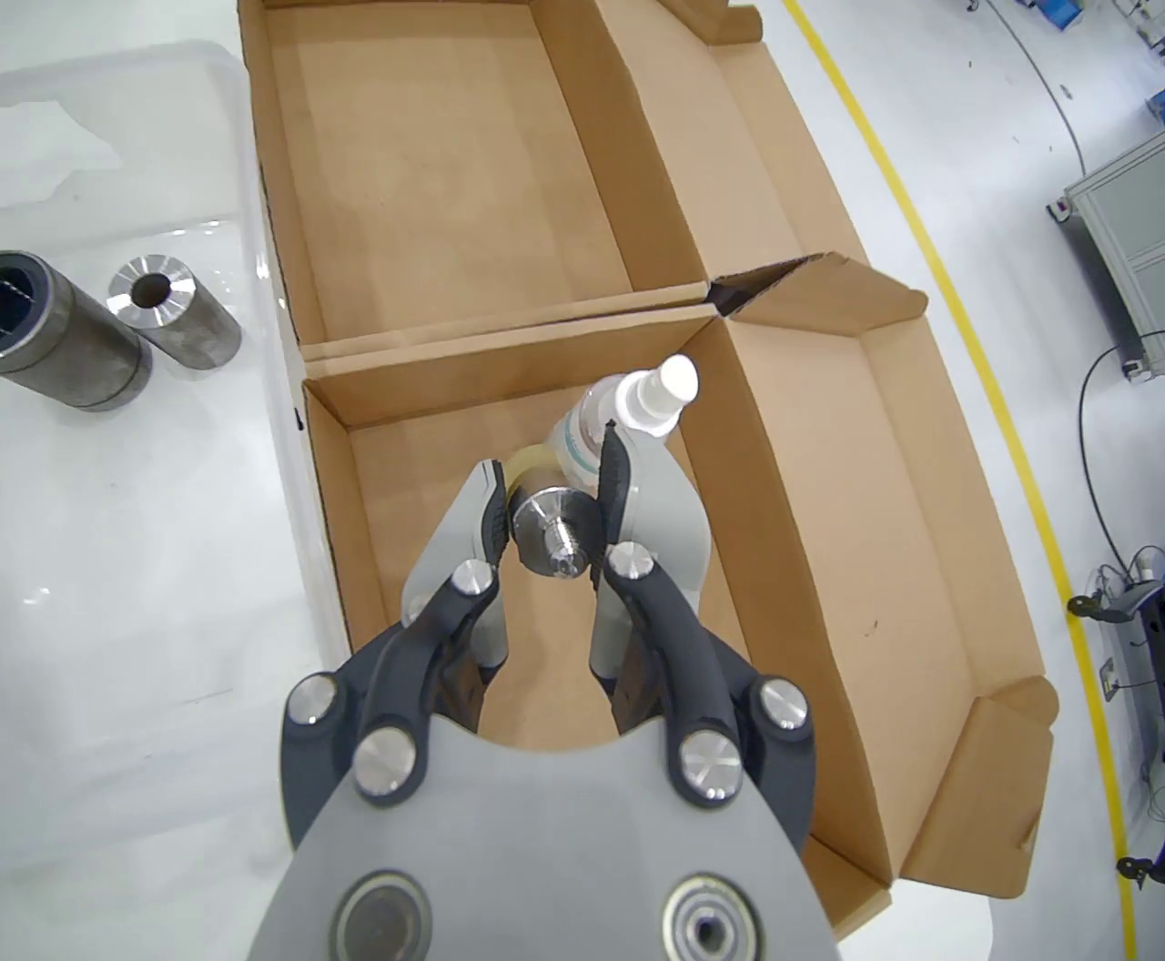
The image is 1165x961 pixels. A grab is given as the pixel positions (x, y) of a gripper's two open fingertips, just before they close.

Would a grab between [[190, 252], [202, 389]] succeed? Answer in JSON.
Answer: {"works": true}

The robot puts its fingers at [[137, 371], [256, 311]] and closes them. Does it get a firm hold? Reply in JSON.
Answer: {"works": false, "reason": "blocked"}

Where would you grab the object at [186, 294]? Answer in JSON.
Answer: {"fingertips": [[136, 359], [231, 285]]}

